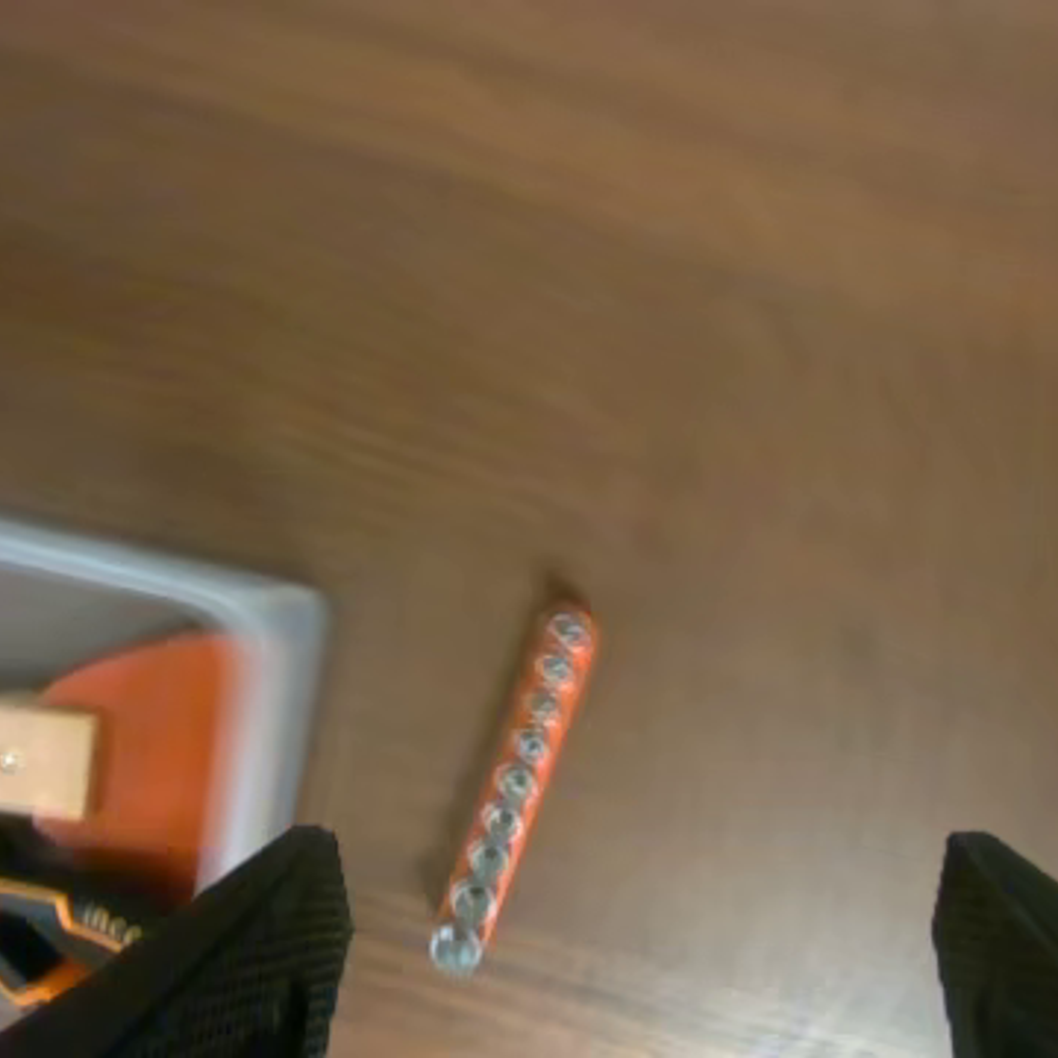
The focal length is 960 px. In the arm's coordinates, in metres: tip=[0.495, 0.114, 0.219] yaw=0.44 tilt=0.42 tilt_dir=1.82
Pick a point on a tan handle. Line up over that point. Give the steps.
Tan handle: at (1, 750)
Going straight down, the gripper lands at: (574, 618)
Error right in the picture ~ -0.179 m
Error up in the picture ~ -0.040 m
Picture right, in the arm's axes = (cos(yaw), sin(yaw)) = (cos(0.44), sin(0.44)) = (0.905, 0.426)
Picture up, in the arm's axes = (-sin(yaw), cos(yaw)) = (-0.426, 0.905)
Move = error right * picture right + error up * picture up = -0.179 * (0.905, 0.426) + (-0.040) * (-0.426, 0.905) = (-0.145, -0.112) m
Target = tip + move = (0.495, 0.114) + (-0.145, -0.112) = (0.350, 0.002) m
Length of the move = sqrt((-0.145)**2 + (-0.112)**2) = 0.183 m
Lined up already (within 0.02 m)? 0.183 >= 0.02, so no
